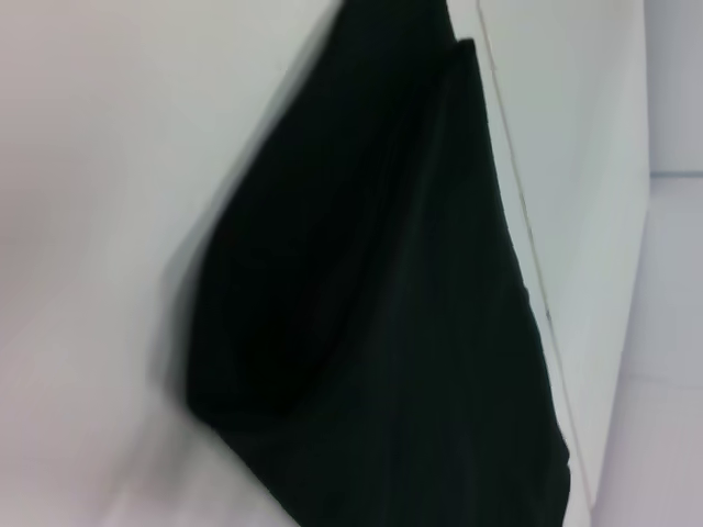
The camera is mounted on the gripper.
depth from camera for the point at [237, 377]
18.9 centimeters
Is the point at [290, 100] farther from the camera than the point at [104, 127], or is it the other way around?
the point at [290, 100]
How far would I have to move to get from the point at [341, 121] to the point at [244, 374] in a straight line?
9.5 centimeters
